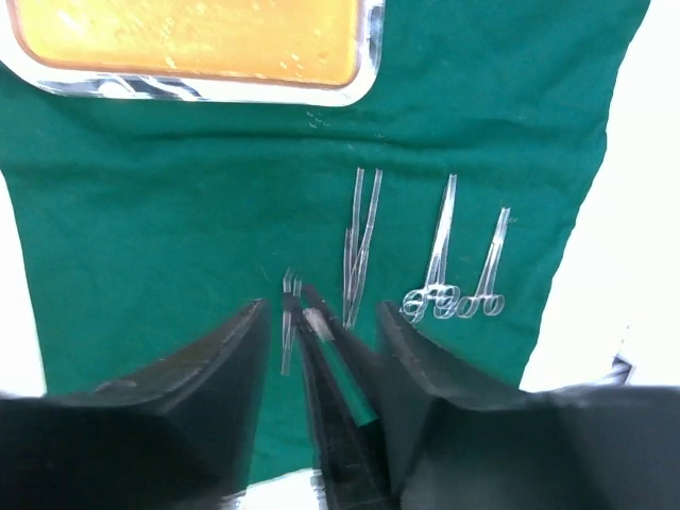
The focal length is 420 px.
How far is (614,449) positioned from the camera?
0.106ft

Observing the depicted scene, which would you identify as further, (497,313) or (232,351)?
(497,313)

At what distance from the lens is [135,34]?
10.71 inches

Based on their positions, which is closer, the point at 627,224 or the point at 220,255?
the point at 220,255

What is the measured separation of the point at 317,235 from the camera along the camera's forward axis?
388 millimetres

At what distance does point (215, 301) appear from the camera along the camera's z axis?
1.212ft

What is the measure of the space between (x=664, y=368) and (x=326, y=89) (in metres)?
0.78

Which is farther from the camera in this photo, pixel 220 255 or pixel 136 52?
pixel 220 255

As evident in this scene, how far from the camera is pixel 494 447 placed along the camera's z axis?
51 millimetres

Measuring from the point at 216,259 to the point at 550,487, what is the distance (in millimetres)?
339

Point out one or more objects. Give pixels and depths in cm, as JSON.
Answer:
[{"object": "steel tray", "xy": [214, 89], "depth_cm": 29.8}, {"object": "green cloth", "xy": [160, 213], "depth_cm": 32.0}, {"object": "tweezers", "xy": [368, 233], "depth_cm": 41.1}]

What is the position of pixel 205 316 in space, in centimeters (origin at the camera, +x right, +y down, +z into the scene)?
(-11.7, 5.0, 37.0)

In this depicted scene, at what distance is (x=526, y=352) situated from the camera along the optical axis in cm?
60.7

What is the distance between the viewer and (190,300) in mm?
359

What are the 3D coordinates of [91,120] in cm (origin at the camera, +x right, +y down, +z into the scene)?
(-16.3, -9.3, 27.5)

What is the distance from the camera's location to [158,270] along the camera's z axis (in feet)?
1.11

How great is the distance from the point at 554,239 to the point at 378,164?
0.30 meters

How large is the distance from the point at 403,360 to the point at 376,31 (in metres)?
0.30
